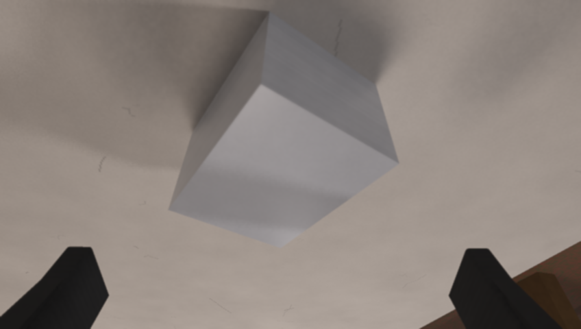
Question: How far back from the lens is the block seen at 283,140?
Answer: approx. 7.4 centimetres

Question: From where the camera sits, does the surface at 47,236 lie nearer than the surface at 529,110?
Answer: no

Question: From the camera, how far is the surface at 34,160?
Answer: approx. 12.9 centimetres

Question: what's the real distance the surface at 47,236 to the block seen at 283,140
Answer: approx. 16.7 centimetres

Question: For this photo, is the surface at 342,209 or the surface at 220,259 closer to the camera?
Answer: the surface at 342,209

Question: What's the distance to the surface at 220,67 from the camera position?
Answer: approx. 9.8 centimetres

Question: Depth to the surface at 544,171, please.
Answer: approx. 13.1 centimetres

